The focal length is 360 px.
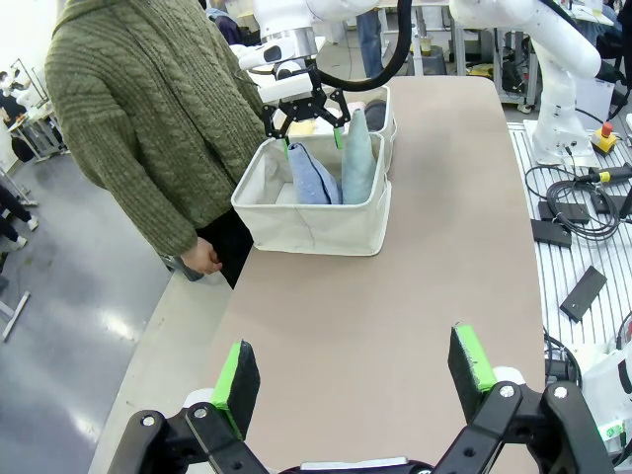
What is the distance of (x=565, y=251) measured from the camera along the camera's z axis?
0.74 m

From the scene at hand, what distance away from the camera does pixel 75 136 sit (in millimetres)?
538

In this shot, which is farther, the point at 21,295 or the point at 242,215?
the point at 21,295

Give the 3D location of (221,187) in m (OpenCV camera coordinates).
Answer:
(-0.223, -0.129, 0.842)

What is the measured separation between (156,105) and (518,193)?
79.3 centimetres

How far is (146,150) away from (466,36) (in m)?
3.27

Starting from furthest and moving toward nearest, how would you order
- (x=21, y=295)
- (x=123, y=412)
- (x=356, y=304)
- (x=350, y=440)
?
(x=21, y=295) > (x=123, y=412) > (x=356, y=304) > (x=350, y=440)

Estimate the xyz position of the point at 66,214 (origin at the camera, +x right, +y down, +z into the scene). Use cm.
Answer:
(-236.0, -24.5, 285.4)

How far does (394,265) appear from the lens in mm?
672

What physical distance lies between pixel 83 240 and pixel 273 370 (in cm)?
264.9

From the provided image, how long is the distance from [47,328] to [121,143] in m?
2.23

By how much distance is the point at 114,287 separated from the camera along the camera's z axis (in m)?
2.10

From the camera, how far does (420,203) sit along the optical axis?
29.52 inches

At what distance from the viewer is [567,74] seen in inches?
29.60

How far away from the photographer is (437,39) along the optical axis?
3020mm

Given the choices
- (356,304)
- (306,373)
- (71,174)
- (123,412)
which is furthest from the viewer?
(71,174)

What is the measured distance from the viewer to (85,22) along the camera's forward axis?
19.02 inches

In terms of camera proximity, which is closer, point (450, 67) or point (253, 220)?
point (253, 220)

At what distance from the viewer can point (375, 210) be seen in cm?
64.7

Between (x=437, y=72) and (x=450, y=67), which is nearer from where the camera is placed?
(x=437, y=72)

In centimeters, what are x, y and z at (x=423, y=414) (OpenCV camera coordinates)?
(16.7, 26.6, 48.8)

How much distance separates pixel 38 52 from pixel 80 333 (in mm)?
4232

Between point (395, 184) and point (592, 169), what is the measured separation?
0.65 m
